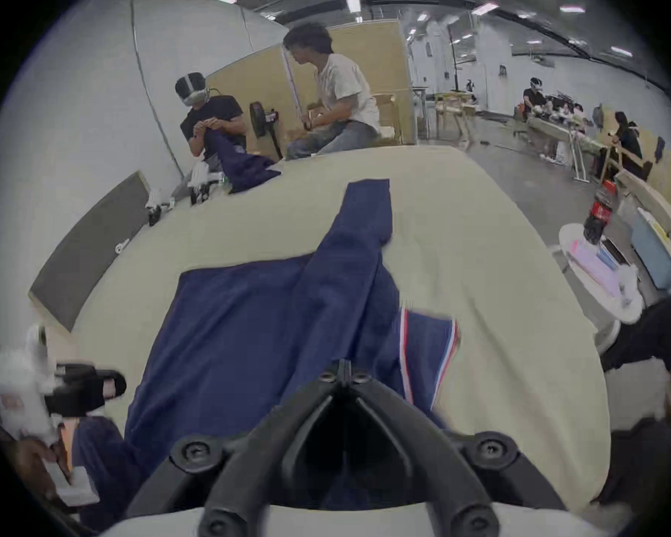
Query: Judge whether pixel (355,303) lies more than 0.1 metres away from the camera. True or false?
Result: true
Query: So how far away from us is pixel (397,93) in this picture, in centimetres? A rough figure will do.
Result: 133 centimetres
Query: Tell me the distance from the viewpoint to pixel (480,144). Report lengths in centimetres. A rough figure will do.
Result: 215 centimetres
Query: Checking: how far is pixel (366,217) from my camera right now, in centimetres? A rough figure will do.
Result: 42 centimetres
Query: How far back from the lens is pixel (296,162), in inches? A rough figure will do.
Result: 36 inches
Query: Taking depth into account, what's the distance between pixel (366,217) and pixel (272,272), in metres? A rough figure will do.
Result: 0.21 metres
